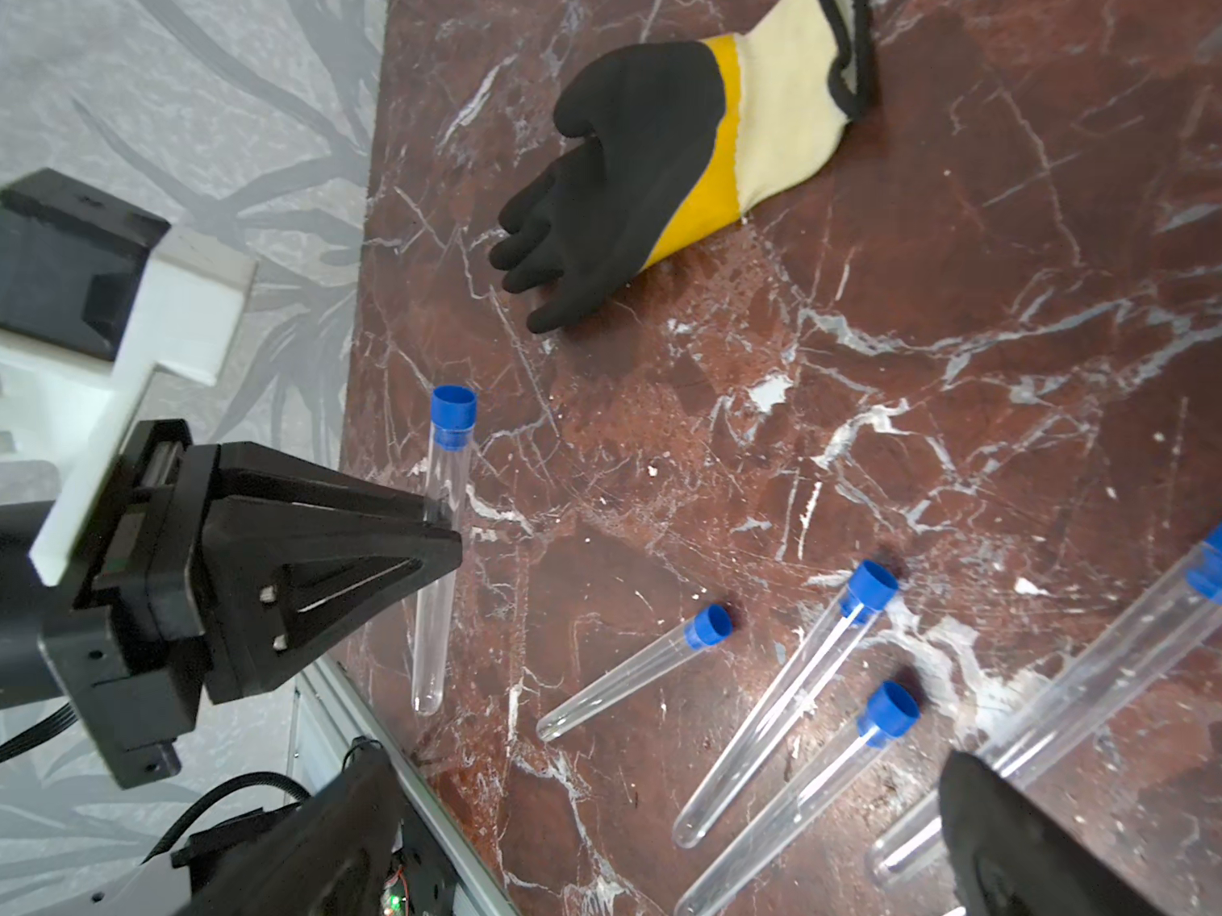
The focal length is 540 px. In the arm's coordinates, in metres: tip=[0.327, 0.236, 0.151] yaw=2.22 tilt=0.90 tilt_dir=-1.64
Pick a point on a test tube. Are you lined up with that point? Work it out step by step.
Test tube: pixel (856, 606)
Spot straight below the gripper: (935, 641)
Error right in the picture ≈ -0.022 m
Error up in the picture ≈ 0.011 m
Picture right, in the arm's axes = (cos(yaw), sin(yaw)) = (cos(2.22), sin(2.22)) = (-0.605, 0.797)
Picture up, in the arm's axes = (-sin(yaw), cos(yaw)) = (-0.797, -0.605)
Move = error right × picture right + error up × picture up = -0.022 × (-0.605, 0.797) + 0.011 × (-0.797, -0.605) = (0.005, -0.024) m
Target = tip + move = (0.327, 0.236) + (0.005, -0.024) = (0.332, 0.212) m
Length of the move = √(0.005² + (-0.024)²) = 0.025 m
Lined up (within 0.02 m)? 0.025 ≥ 0.02, so no
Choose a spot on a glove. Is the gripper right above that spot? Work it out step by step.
Glove: pixel (711, 122)
Spot straight below the gripper: (935, 641)
Error right in the picture ≈ -0.082 m
Error up in the picture ≈ 0.209 m
Picture right, in the arm's axes = (cos(yaw), sin(yaw)) = (cos(2.22), sin(2.22)) = (-0.605, 0.797)
Picture up, in the arm's axes = (-sin(yaw), cos(yaw)) = (-0.797, -0.605)
Move = error right × picture right + error up × picture up = -0.082 × (-0.605, 0.797) + 0.209 × (-0.797, -0.605) = (-0.117, -0.192) m
Target = tip + move = (0.327, 0.236) + (-0.117, -0.192) = (0.210, 0.044) m
Length of the move = √((-0.117)² + (-0.192)²) = 0.225 m
Lined up (within 0.02 m)? 0.225 ≥ 0.02, so no
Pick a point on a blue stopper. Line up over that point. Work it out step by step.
Blue stopper: pixel (711, 626)
Spot straight below the gripper: (935, 641)
Error right in the picture ≈ -0.090 m
Error up in the picture ≈ -0.006 m (measured in the arm's xy plane; from this camera angle, the point appears above the landing spot)
Picture right, in the arm's axes = (cos(yaw), sin(yaw)) = (cos(2.22), sin(2.22)) = (-0.605, 0.797)
Picture up, in the arm's axes = (-sin(yaw), cos(yaw)) = (-0.797, -0.605)
Move = error right × picture right + error up × picture up = -0.090 × (-0.605, 0.797) + (-0.006) × (-0.797, -0.605) = (0.059, -0.068) m
Target = tip + move = (0.327, 0.236) + (0.059, -0.068) = (0.386, 0.168) m
Length of the move = √(0.059² + (-0.068)²) = 0.090 m
Lined up before the move (within 0.02 m)? 0.090 ≥ 0.02, so no
